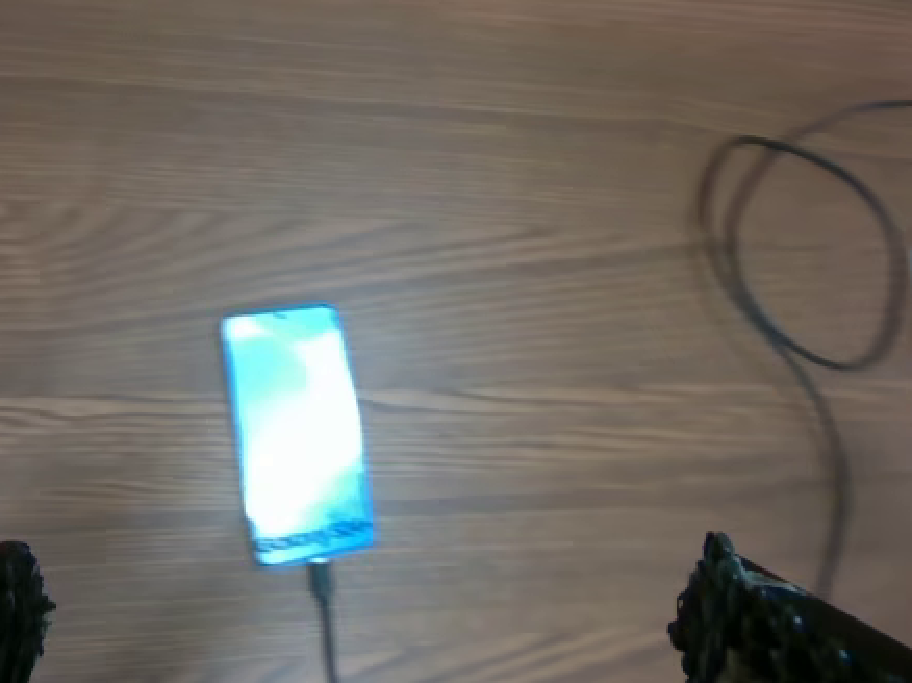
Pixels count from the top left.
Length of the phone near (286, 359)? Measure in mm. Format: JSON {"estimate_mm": 158}
